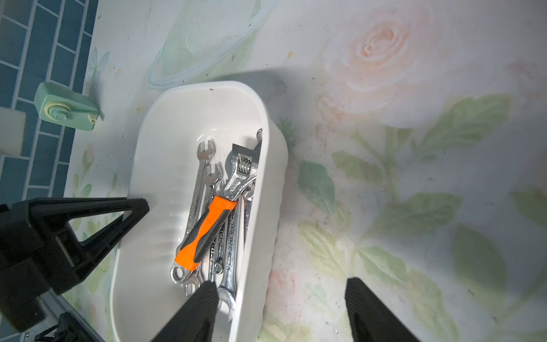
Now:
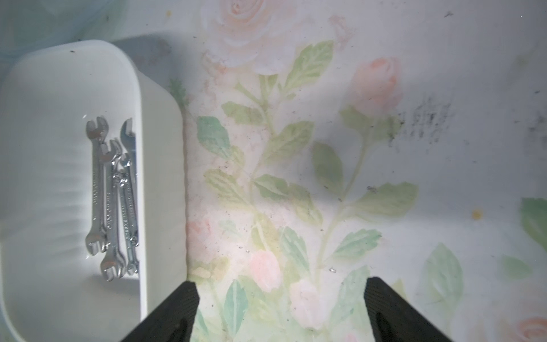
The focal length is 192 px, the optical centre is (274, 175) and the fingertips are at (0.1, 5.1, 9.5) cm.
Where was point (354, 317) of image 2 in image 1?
out of view
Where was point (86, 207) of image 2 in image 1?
[182, 219]
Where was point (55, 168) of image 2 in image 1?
[167, 180]
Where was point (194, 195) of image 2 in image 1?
[283, 243]
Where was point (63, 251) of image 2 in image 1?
[159, 256]
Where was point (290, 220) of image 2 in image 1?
[404, 318]
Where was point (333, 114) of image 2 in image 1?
[498, 195]
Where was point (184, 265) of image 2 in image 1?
[261, 316]
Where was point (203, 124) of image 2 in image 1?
[307, 169]
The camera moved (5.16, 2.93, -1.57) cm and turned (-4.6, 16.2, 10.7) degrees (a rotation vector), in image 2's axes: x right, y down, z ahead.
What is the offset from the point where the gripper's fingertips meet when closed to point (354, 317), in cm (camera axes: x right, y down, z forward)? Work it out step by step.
Match in image 1: out of view, so can't triangulate
Estimated depth ≈ 17.7 cm
Right of the camera ≈ 7.4 cm
Down from the camera ≈ 12.2 cm
From the fingertips = (right, down, depth) − fingertips = (7.4, 12.2, 17.7) − (0.1, 5.1, 9.5) = (7.3, 7.1, 8.2) cm
Between the fingers? no
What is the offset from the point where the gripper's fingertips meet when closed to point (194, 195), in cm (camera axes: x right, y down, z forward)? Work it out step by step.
Match in image 1: (283, 243)
Lens distortion: small
Corrected for the turn = (283, 243) rotated by (4.6, -16.2, -10.7) degrees = (240, 229)
Disparity in x = 240 − 194 = 46 px
Pixels from centre = 240 − 274 = -34 px
Depth = (focal length × move right − pixels from centre × move ahead) / disparity = (192 × 5.16 − (-34) × (-1.57)) / 46 = (990.72 − 53.38) / 46 = 937.34 / 46 = 20.4 cm
Right of the camera = (x − centre x) × depth / focal length = (194 − 274) × 20.4 / 192 = -8.5 cm
Down from the camera = (y − centre y) × depth / focal length = (195 − 175) × 20.4 / 192 = 2.1 cm
From the fingertips = (right, down, depth) − fingertips = (-8.5, 2.1, 20.4) − (0.1, 5.1, 9.5) = (-8.6, -3.0, 10.9) cm
Between the fingers? no
